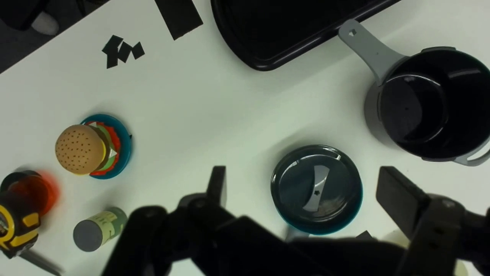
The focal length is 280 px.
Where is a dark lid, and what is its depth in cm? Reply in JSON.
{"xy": [315, 181], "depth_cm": 36.3}
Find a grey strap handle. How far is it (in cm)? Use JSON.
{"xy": [378, 56], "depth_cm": 30.1}
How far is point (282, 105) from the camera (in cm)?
38.9
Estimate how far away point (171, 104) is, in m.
0.412
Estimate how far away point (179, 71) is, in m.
0.408
